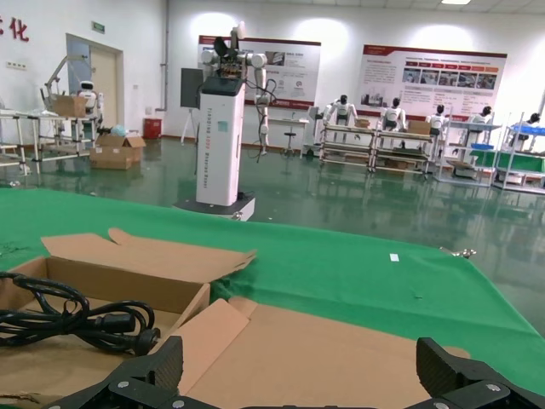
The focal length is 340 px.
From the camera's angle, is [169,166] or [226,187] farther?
[169,166]

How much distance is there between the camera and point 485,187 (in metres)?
5.357

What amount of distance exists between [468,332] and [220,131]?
2277 millimetres

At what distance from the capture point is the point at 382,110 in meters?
6.219

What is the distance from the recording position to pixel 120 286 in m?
0.470

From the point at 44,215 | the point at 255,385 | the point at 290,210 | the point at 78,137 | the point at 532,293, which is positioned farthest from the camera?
the point at 78,137

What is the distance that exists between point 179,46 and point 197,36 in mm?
445

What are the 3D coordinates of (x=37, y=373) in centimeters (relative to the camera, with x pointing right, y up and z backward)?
(-24.6, -17.3, -34.2)

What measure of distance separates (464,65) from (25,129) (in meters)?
7.130

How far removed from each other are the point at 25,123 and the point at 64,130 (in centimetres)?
49.4

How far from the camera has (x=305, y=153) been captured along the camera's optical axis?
6.560 m

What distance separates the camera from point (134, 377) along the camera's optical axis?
0.114 meters

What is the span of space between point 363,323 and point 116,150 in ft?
16.604

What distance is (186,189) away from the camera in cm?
409.1

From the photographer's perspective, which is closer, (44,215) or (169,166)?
(44,215)

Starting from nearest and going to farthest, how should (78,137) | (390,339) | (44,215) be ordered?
(390,339) < (44,215) < (78,137)

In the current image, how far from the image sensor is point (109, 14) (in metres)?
5.717

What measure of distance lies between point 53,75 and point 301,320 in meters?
6.045

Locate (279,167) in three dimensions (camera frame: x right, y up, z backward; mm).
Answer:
(90, 652, -5595)

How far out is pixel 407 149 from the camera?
18.965ft

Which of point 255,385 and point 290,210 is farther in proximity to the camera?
point 290,210

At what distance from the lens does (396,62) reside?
6.001m

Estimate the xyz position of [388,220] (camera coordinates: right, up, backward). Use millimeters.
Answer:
(1209, -146, -3524)
